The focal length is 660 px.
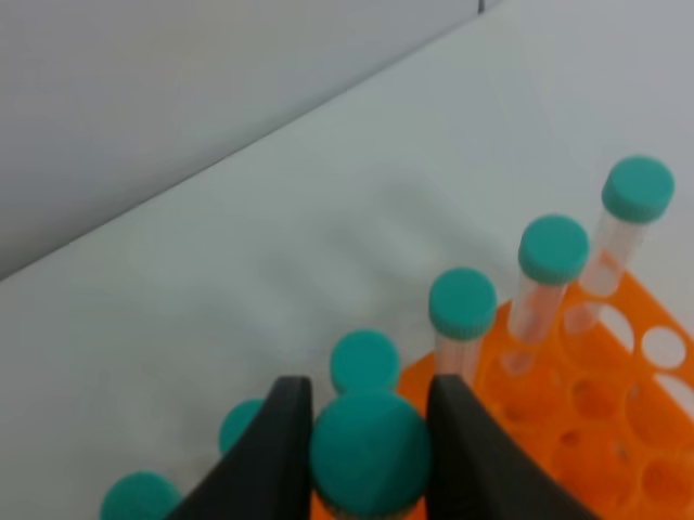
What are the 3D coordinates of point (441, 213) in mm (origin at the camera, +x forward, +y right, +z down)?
(383, 52, -29)

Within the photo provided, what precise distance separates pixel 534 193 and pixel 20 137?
0.28 m

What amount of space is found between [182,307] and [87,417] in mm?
73

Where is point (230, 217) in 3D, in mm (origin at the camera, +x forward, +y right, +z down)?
(390, -72, -28)

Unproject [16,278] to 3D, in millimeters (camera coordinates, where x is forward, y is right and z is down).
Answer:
(382, -193, 9)

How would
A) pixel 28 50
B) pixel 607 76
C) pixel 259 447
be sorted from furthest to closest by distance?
pixel 607 76
pixel 28 50
pixel 259 447

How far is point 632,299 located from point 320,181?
0.632ft

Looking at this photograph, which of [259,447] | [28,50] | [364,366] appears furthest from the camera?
[28,50]

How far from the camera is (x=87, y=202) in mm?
395

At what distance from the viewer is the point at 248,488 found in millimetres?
78

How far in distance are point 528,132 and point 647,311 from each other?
0.535 feet

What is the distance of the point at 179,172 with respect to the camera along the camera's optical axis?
419mm

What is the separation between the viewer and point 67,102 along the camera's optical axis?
339 mm

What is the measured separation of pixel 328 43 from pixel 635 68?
19.7cm

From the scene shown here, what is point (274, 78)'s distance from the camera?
40.7cm

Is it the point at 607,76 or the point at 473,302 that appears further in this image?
the point at 607,76

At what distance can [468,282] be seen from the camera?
210 mm

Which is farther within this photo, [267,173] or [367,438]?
[267,173]

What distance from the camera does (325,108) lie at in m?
0.43

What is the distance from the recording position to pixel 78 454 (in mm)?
324

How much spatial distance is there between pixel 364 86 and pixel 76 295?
221 millimetres

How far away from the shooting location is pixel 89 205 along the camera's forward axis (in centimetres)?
39.9

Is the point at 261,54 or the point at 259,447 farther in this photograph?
the point at 261,54
